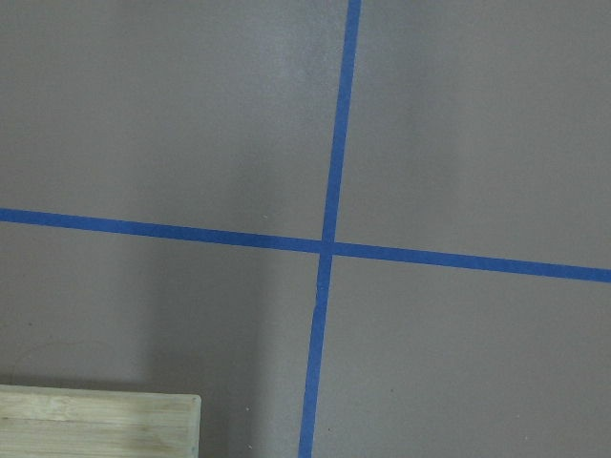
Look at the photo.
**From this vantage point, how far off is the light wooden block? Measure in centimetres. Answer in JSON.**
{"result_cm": 31.7}

